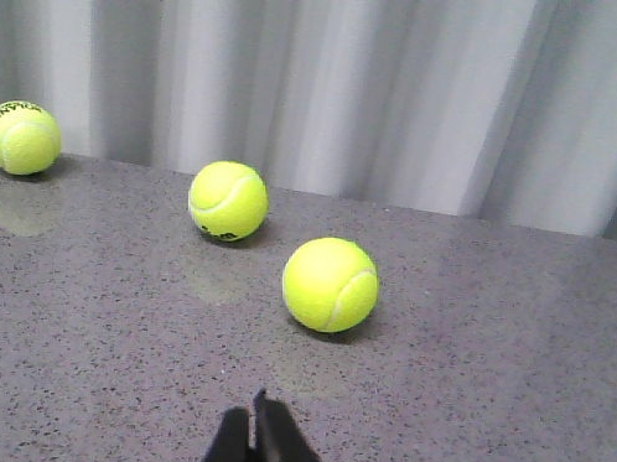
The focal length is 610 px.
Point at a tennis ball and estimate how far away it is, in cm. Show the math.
Pixel: (21, 136)
Edge pixels: (20, 100), (20, 174)
Span in the image = 174 - 100 = 74 px
Physical span: about 6.5 cm
Depth = focal length * physical span / span in the image = 610 * 6.5 / 74 = 53.6 cm
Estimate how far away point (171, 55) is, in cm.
61.0
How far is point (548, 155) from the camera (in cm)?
63.5
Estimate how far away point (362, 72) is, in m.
0.586
